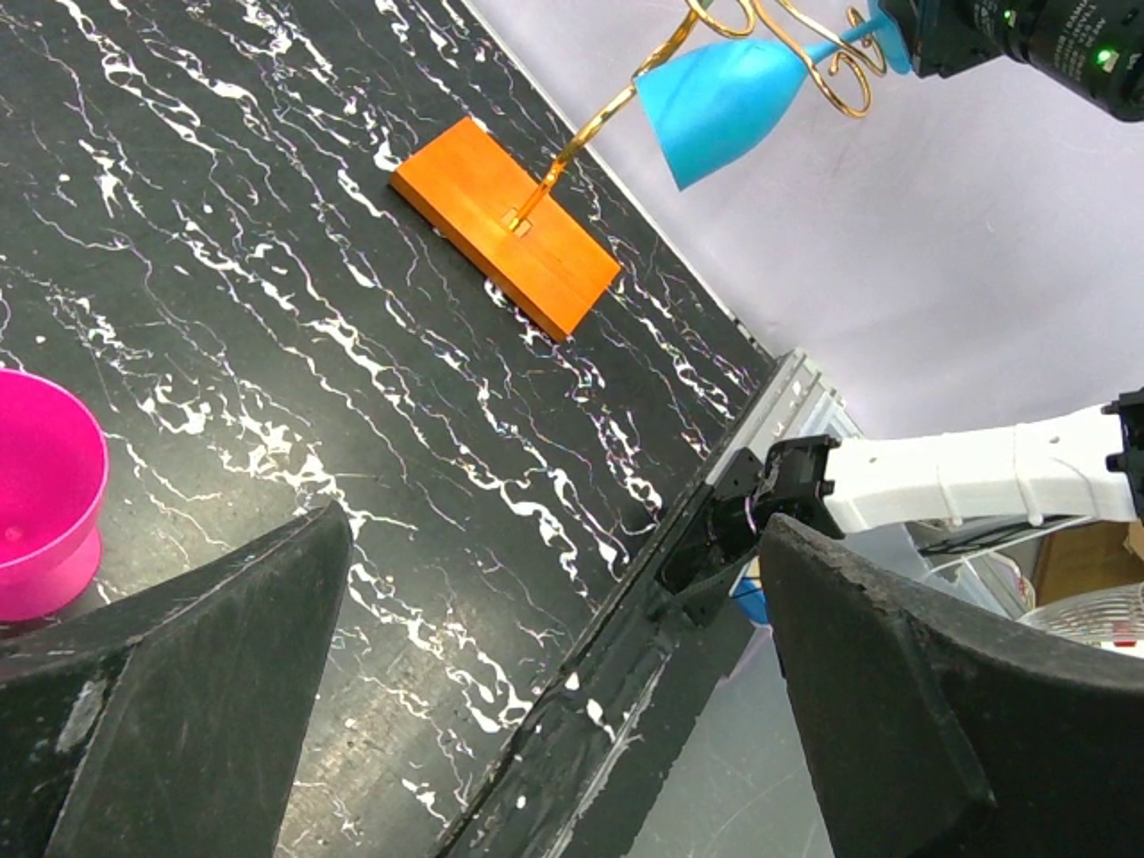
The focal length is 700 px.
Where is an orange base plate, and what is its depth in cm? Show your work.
Pixel: (462, 179)
Opposite edges: (425, 146), (592, 305)
Size in pixels = √((592 − 425)² + (305 − 146)²) = 231 px
True size ≈ 21.0 cm
Distance = focal length × true size ÷ size in pixels = 700 × 21.0 ÷ 231 = 63.6 cm
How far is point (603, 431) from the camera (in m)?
0.655
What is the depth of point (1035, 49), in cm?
30.5
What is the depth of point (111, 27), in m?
0.536
